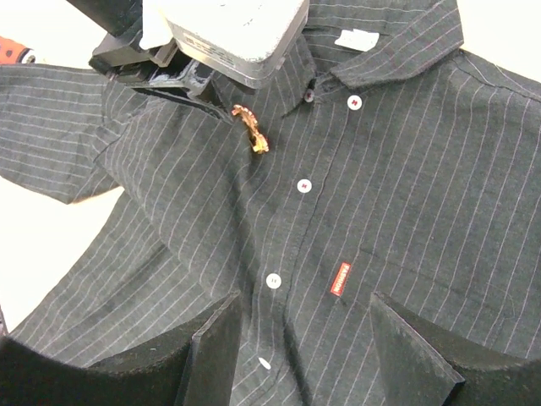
Estimate how far from the lens the cloth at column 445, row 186 is. Give it in cm. Answer in JSON.
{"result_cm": 26}
In this image, how far are the gripper's fingertips from the brooch? Give it in cm. Answer in JSON.
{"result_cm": 20}
Could you tell me how far to the left or right the cloth is from the fingers? Give it in cm. Answer in JSON. Positive means left.
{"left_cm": -10}
